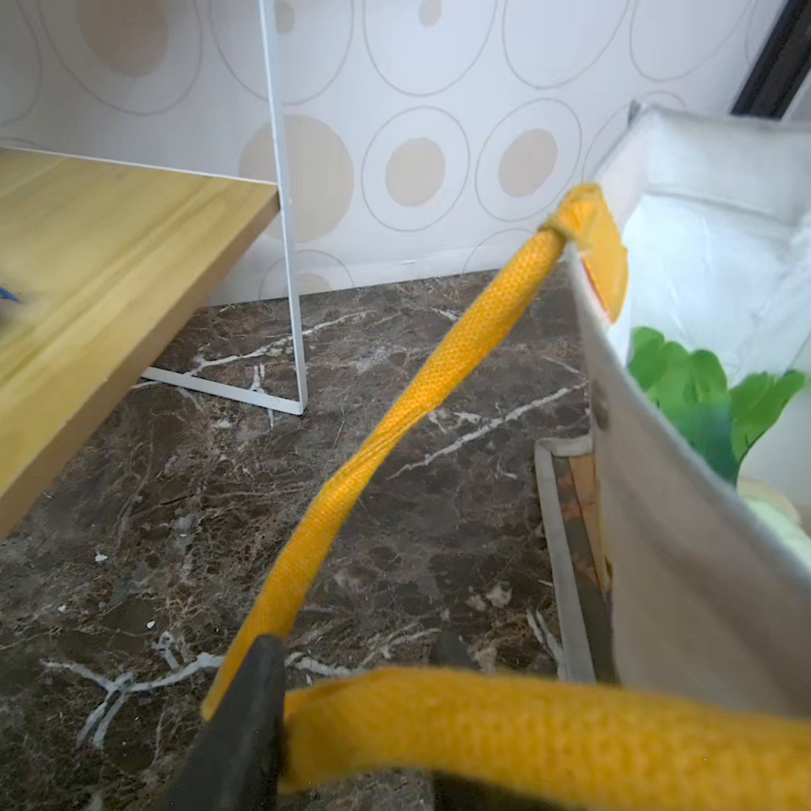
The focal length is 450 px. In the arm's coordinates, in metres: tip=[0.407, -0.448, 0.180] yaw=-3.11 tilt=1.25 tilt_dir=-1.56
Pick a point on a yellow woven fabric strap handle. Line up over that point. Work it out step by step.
Yellow woven fabric strap handle: at (496, 745)
Spot straight below the gripper: (335, 791)
Error right in the image ≈ 0.016 m
Error up in the image ≈ -0.019 m (measured parallel to the ground, though from here the point appears above the landing spot)
Image right, in the arm's axes = (cos(yaw), sin(yaw)) = (cos(-3.11), sin(-3.11)) = (-1.000, -0.032)
Image up, in the arm's axes = (-sin(yaw), cos(yaw)) = (0.032, -1.000)
Move = error right · image right + error up · image up = 0.016 · (-1.000, -0.032) + (-0.019) · (0.032, -1.000) = (-0.017, 0.018) m
Goal = tip + move = (0.407, -0.448) + (-0.017, 0.018) = (0.390, -0.430) m
Distance to move = √((-0.017)² + 0.018²) = 0.025 m
Lined up before moving (within 0.02 m)? 0.025 ≥ 0.02, so no
